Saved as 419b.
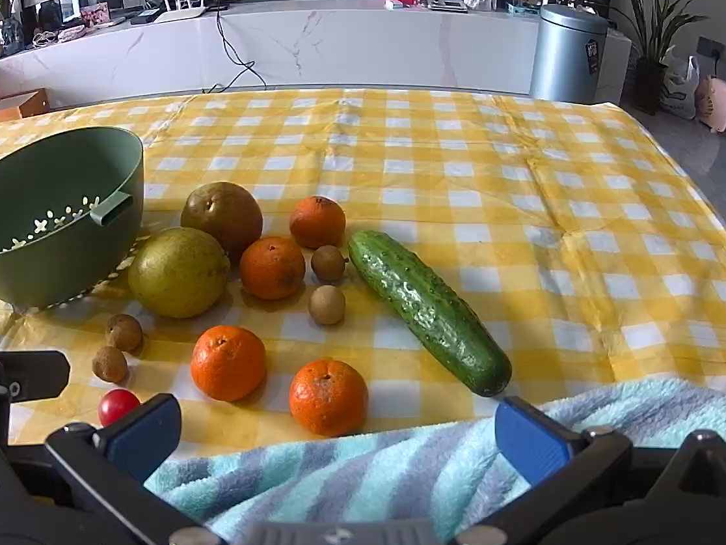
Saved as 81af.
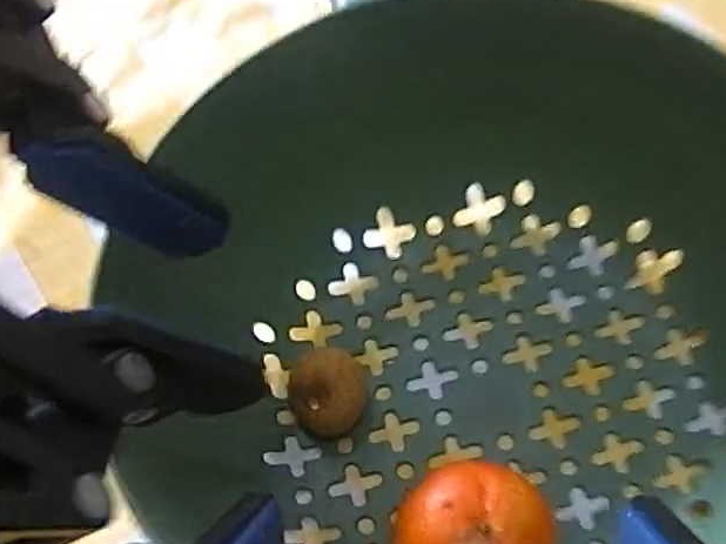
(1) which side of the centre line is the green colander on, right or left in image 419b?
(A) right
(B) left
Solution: B
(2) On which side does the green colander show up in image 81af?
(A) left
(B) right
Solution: B
